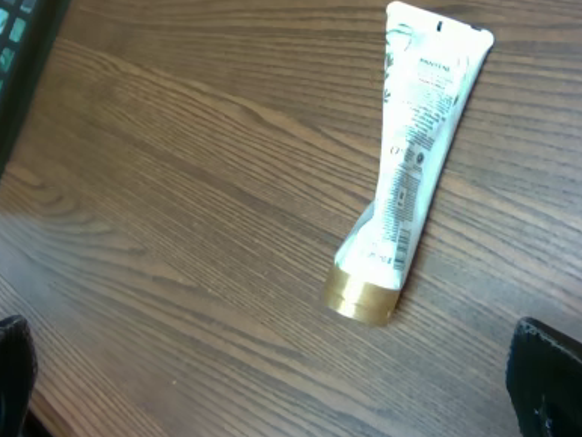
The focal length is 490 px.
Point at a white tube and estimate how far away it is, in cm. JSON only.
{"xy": [439, 47], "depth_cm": 31.5}
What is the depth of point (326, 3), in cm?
41.5
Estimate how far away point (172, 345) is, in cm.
42.0
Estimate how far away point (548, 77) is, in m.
0.317
